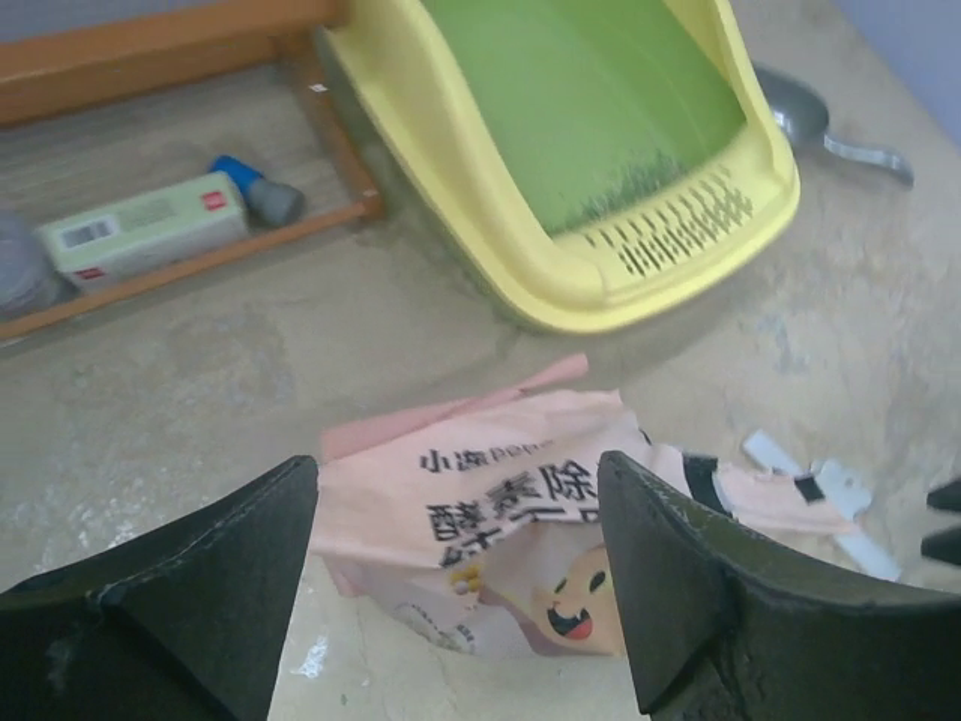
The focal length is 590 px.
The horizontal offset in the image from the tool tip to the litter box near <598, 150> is 0.109 m right.
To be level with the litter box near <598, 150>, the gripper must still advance 0.407 m.
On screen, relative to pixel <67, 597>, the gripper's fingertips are higher.
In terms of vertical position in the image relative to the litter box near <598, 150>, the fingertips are further down.
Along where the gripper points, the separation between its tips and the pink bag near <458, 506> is 0.045 m.
